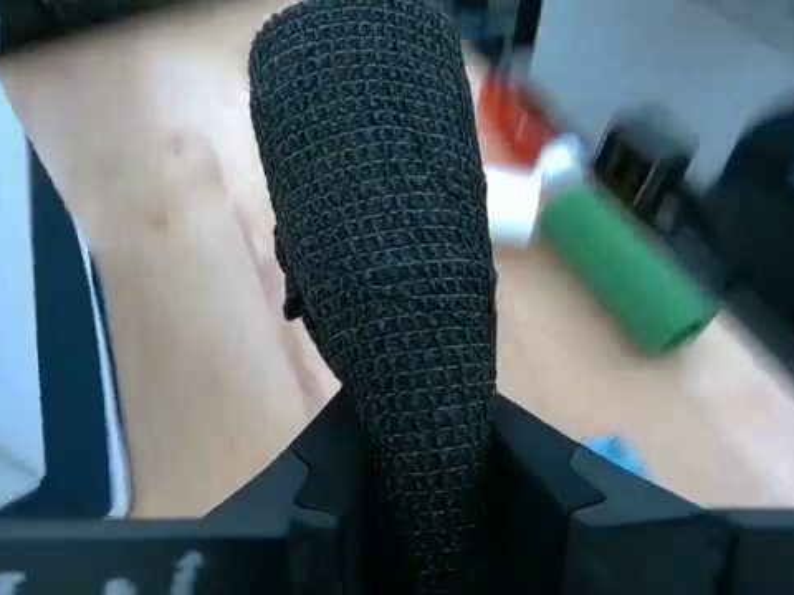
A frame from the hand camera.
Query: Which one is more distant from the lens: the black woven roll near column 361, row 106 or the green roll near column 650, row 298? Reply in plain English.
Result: The green roll is the more distant one.
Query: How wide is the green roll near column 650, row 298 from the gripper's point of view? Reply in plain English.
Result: Close to 40 millimetres.
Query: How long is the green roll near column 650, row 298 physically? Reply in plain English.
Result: About 105 millimetres.
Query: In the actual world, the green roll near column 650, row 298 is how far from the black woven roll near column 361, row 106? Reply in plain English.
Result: Best guess: 240 millimetres.
